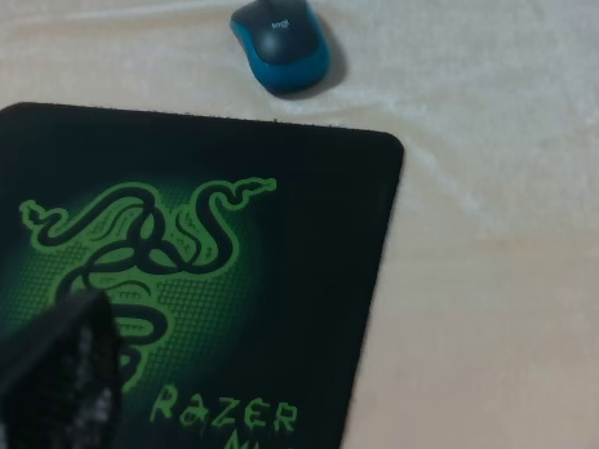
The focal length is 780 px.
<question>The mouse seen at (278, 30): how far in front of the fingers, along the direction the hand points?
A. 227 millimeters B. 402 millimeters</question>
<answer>B.</answer>
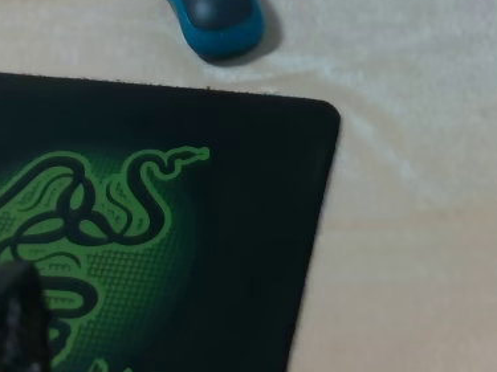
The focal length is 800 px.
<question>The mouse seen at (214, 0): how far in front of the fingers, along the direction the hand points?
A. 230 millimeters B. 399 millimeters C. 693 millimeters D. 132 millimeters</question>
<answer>B.</answer>
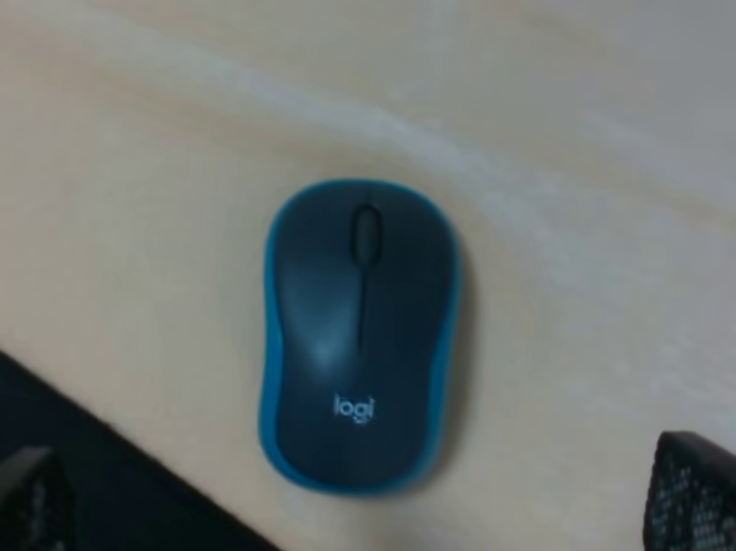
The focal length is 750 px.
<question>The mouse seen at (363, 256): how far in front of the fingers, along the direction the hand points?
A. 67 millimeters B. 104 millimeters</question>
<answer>B.</answer>
